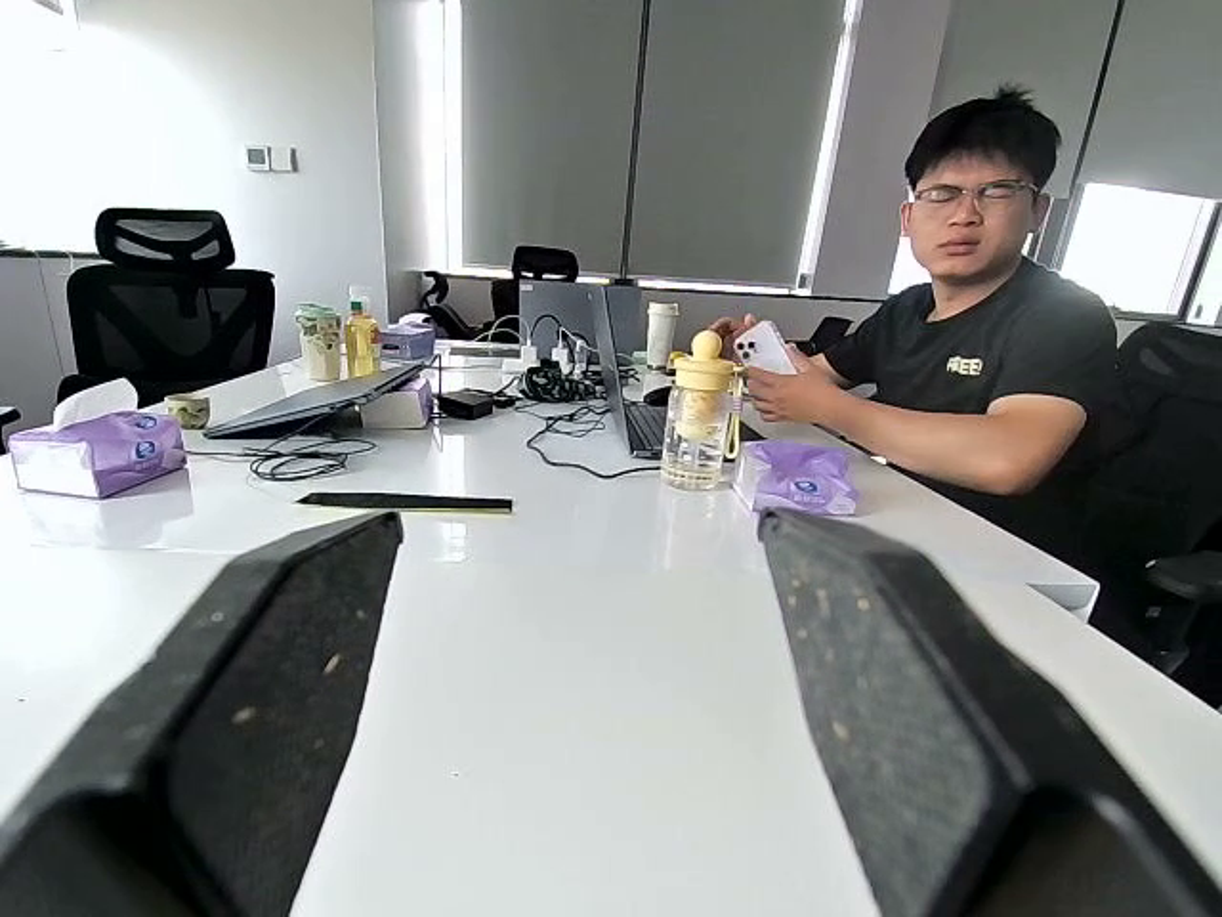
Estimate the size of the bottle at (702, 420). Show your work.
Real size ~ 18.3 cm
Endpoints: (695, 488), (712, 334)
Apparent size = sqrt((712 - 695)**2 + (488 - 334)**2) = 155 px
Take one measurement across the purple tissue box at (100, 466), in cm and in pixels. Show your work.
Real size ~ 8.0 cm
Endpoints: (91, 421), (106, 496)
Apparent size = sqrt((106 - 91)**2 + (496 - 421)**2) = 76 px
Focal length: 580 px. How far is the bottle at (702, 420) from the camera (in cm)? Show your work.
Distance = focal length * real size / apparent size = 580 * 18.3 / 155 = 68.5 cm
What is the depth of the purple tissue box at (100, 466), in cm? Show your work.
Distance = focal length * real size / apparent size = 580 * 8.0 / 76 = 61.1 cm
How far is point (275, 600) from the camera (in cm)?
6.6
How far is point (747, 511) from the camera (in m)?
0.658
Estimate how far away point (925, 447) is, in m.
0.771
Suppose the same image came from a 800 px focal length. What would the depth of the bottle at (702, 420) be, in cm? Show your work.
Distance = focal length * real size / apparent size = 800 * 18.3 / 155 = 94.5 cm
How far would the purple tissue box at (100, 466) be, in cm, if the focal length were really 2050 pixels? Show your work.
Distance = focal length * real size / apparent size = 2050 * 8.0 / 76 = 215.8 cm
